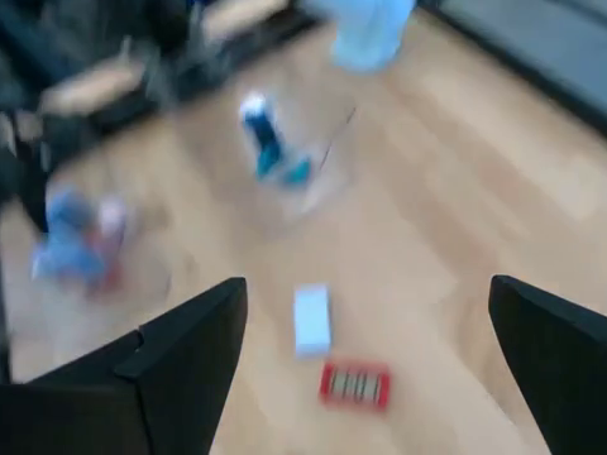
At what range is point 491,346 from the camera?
0.371m

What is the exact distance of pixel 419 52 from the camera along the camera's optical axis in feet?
1.932

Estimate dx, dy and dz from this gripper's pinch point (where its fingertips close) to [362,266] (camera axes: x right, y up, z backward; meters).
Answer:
(0.046, -0.024, -0.337)

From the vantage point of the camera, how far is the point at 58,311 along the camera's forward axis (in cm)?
51.7

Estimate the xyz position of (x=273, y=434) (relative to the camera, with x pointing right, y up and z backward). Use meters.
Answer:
(-0.027, -0.193, -0.384)

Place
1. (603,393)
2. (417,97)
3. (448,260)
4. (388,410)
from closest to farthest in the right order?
(603,393)
(388,410)
(448,260)
(417,97)

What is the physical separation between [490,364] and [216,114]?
0.498 m

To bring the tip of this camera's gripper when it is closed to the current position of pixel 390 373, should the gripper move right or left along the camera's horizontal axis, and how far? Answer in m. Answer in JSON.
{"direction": "right", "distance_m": 0.063}

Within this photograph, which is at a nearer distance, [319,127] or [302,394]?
[302,394]

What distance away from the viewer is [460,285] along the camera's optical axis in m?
0.407

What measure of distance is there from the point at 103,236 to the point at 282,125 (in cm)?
28.1

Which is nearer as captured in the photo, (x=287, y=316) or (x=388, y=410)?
(x=388, y=410)

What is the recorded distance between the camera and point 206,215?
1.755 feet

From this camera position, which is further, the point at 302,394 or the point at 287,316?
the point at 287,316

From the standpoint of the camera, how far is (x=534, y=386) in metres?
0.084

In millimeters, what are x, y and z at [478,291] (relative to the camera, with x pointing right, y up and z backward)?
(176, -64, -400)

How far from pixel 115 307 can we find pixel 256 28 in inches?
19.34

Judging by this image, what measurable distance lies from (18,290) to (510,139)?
646 millimetres

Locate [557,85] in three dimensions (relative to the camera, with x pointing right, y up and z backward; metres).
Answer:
(0.315, 0.177, -0.482)

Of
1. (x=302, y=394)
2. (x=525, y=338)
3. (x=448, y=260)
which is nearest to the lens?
(x=525, y=338)

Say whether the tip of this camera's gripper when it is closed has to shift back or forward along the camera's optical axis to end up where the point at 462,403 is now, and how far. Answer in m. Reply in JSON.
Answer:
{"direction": "forward", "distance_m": 0.247}

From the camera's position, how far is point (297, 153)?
1.789 ft

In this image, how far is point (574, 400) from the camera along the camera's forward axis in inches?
2.81

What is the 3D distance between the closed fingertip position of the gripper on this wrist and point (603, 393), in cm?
5.5

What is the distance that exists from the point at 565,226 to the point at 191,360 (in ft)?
1.457

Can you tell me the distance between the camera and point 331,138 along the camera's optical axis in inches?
21.54

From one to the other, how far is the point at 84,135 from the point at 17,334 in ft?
0.962
